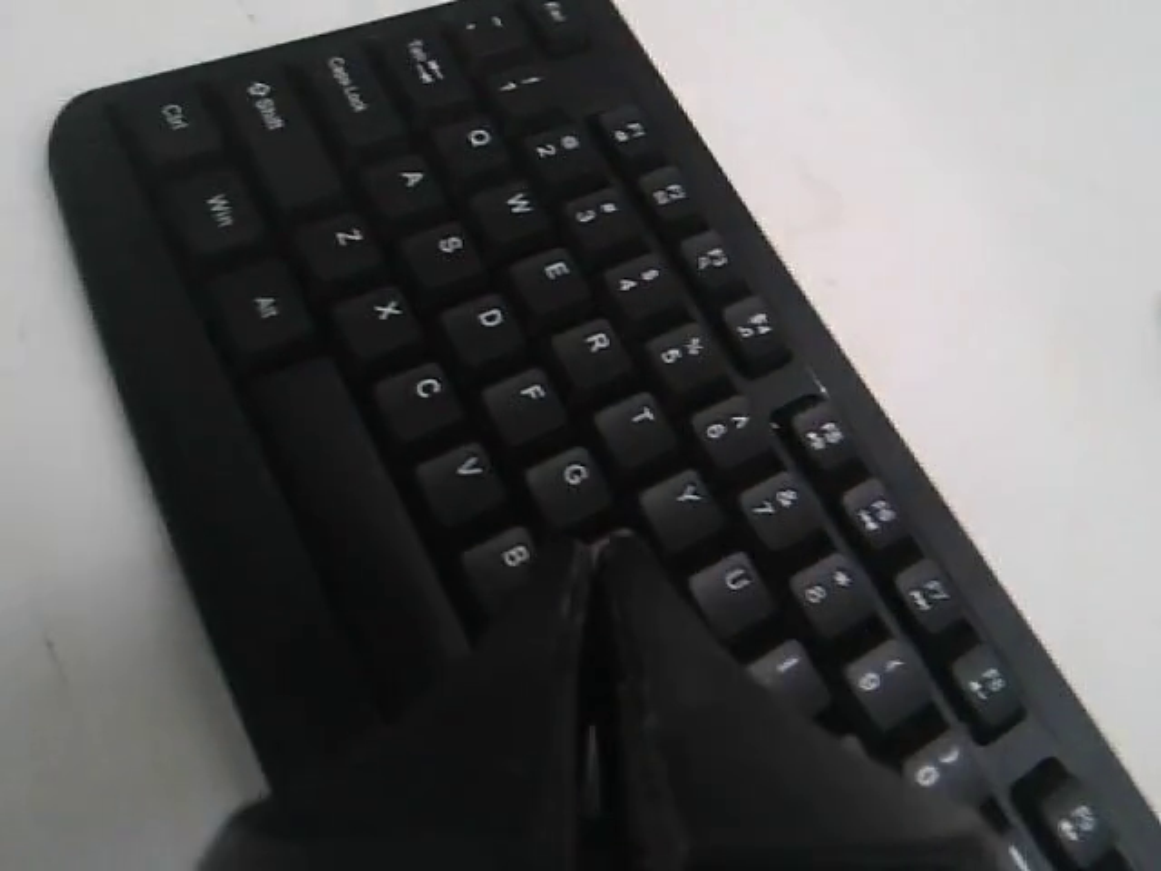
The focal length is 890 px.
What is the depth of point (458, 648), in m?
0.163
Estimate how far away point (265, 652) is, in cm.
16.2
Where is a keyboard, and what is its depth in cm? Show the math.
Location: (441, 300)
Edge pixels: (246, 729), (832, 338)
Apparent span = √((832 − 246)² + (729 − 338)²) = 704 px
Actual span ≈ 14.7 cm
Distance = focal length × actual span / apparent span = 890 × 14.7 / 704 = 18.6 cm
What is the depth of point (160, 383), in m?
0.177
